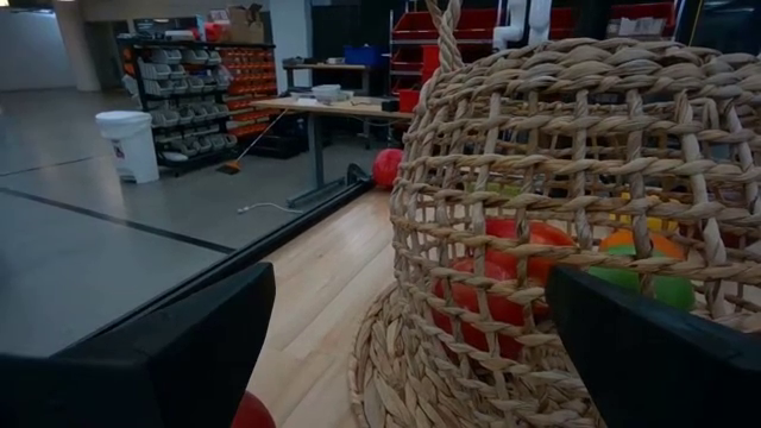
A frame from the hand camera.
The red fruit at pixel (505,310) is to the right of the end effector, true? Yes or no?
yes
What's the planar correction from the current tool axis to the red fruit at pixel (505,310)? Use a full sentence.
It's 46 millimeters to the right and 46 millimeters down in the gripper's frame.
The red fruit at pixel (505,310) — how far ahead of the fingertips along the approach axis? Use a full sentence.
The axial distance from the jaws to the red fruit at pixel (505,310) is 55 millimeters.
